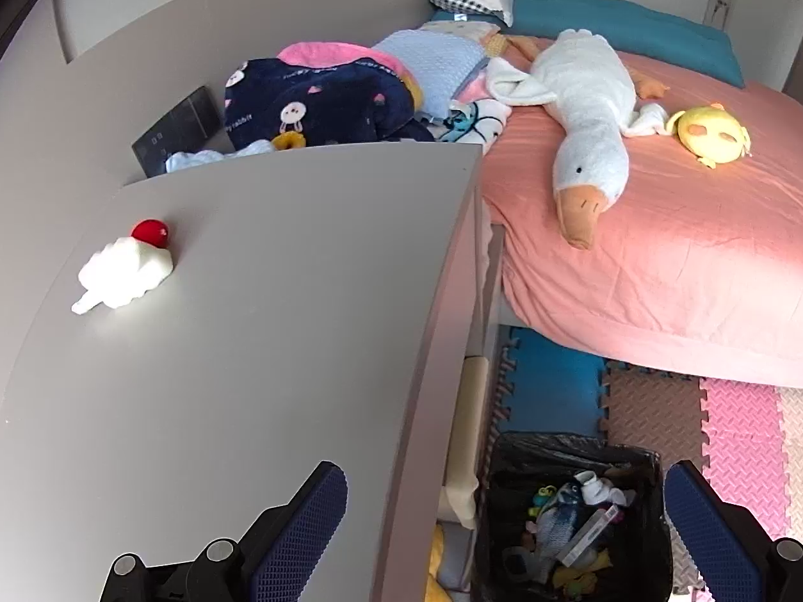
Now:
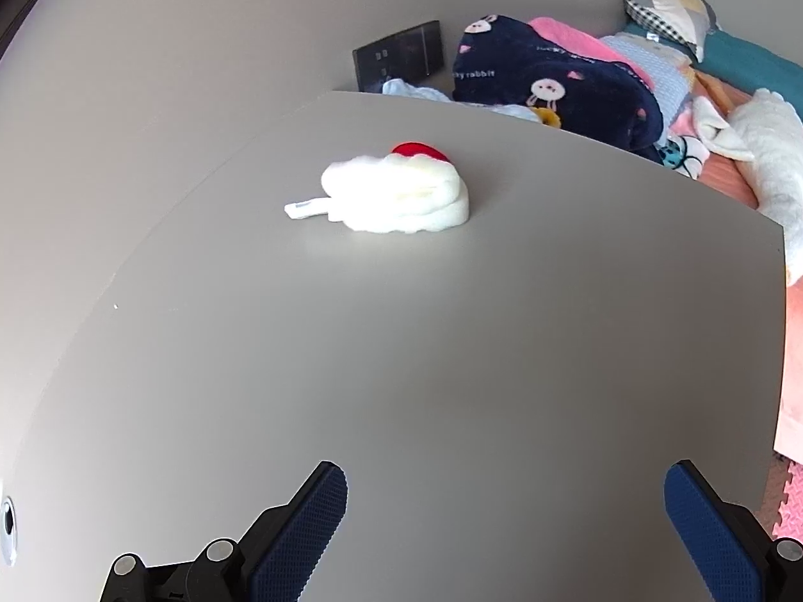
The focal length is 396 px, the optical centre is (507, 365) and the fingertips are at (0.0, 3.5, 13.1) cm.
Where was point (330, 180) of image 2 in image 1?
[84, 277]
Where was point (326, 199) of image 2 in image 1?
[87, 292]
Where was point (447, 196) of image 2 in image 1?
[137, 262]
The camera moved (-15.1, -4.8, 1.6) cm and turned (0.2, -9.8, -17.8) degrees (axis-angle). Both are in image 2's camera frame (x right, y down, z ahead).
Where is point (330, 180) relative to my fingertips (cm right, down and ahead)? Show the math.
In image 1: (84, 277)
Lens distortion: too large to triangulate
Estimated depth ≈ 18.7 cm
Right of the camera ≈ -9.8 cm
Down from the camera ≈ -10.3 cm
From the fingertips = (right, down, depth) - fingertips = (-9.8, -10.3, 18.7) - (0.0, 3.5, 13.1) = (-9.8, -13.8, 5.6) cm
Would closing now pinch that exact spot? no
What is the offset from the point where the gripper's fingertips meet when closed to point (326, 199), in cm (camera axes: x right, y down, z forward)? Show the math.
In image 1: (87, 292)
Lens distortion: too large to triangulate
Estimated depth ≈ 19.9 cm
Right of the camera ≈ -10.6 cm
Down from the camera ≈ -9.7 cm
From the fingertips = (right, down, depth) - fingertips = (-10.6, -9.7, 19.9) - (0.0, 3.5, 13.1) = (-10.6, -13.2, 6.8) cm
Would closing now pinch that exact spot? no
